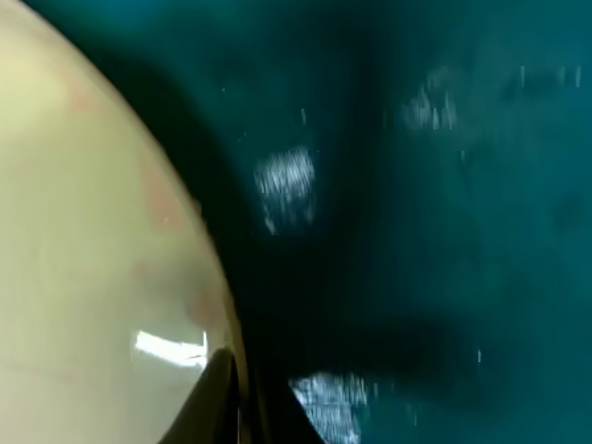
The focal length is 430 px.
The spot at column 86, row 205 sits 87 mm from the camera.
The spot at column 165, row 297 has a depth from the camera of 91 mm.
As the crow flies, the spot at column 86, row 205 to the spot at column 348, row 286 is 58 mm.
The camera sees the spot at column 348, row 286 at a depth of 90 mm.
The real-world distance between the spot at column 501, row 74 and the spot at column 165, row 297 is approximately 77 mm.
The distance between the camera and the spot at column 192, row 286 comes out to 90 mm.
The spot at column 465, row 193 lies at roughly 83 mm from the camera.
